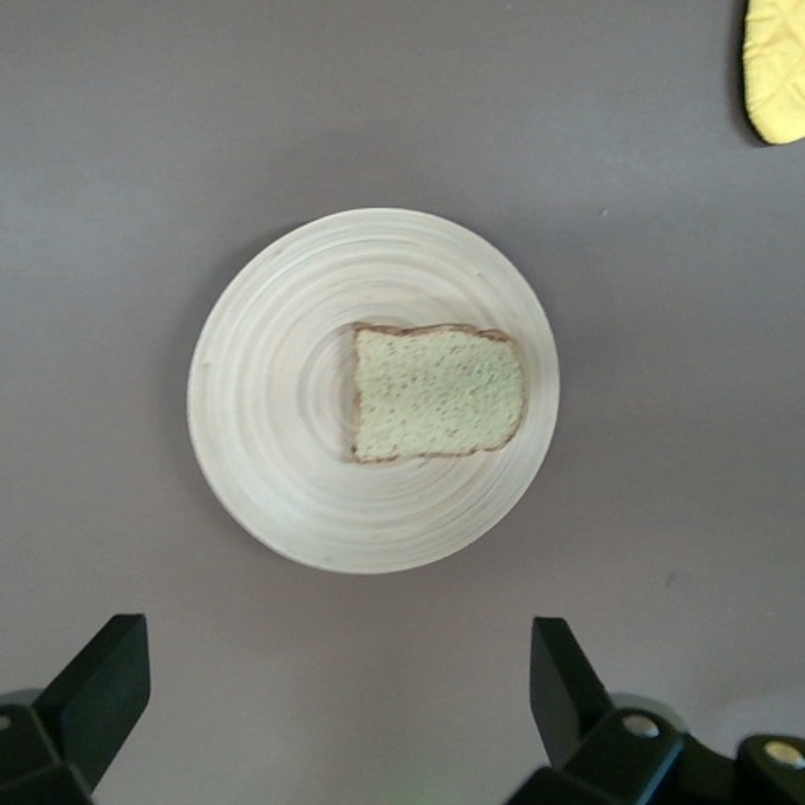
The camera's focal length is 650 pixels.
1. Horizontal alignment with the plate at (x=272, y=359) requires moving which way, left or right?
left
2. tcp to the plate along the approach axis, how far
37.1cm
3. For the gripper to line up with the plate, what vertical move in the end effector's frame is needed?
up by 7.1cm
